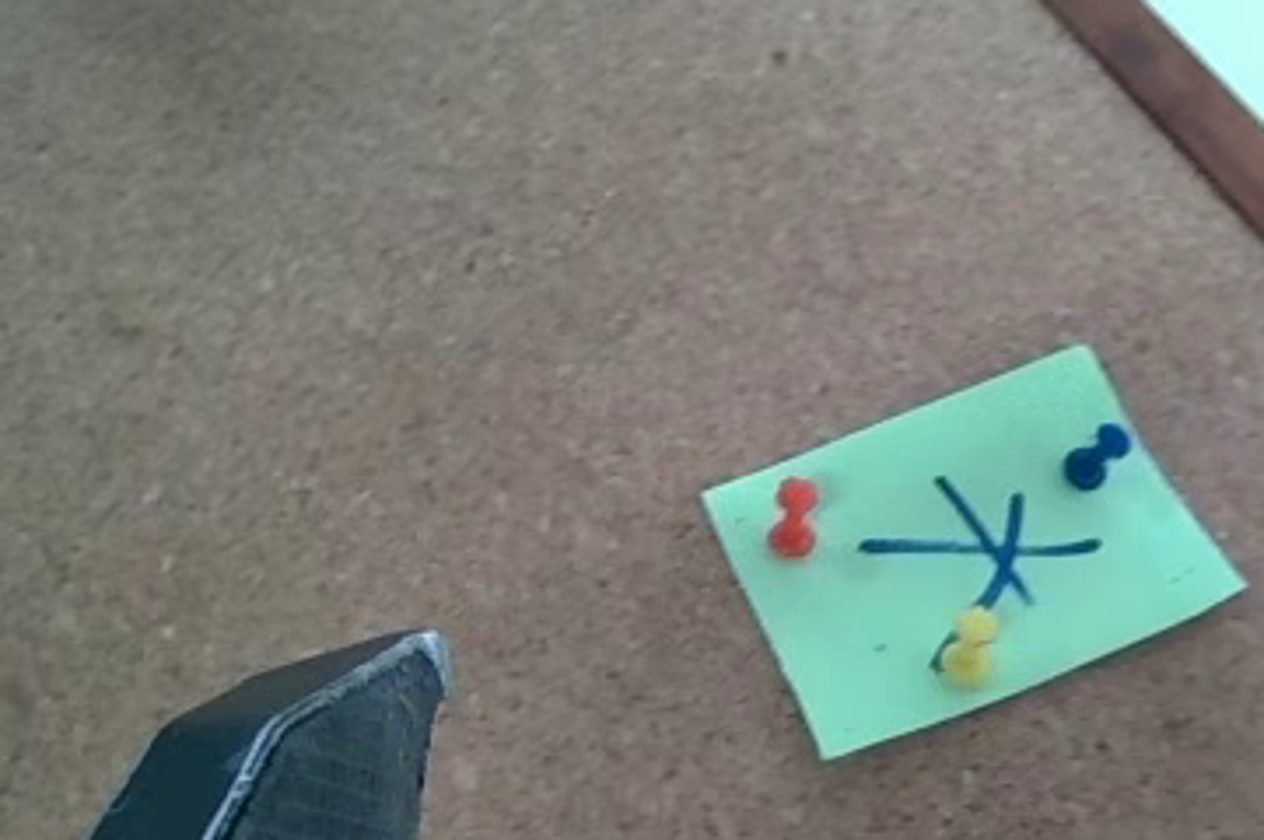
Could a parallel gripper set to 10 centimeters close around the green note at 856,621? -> Yes.
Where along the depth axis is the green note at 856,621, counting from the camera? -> Roughly 22 centimeters.
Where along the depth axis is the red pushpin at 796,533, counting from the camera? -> Roughly 23 centimeters.
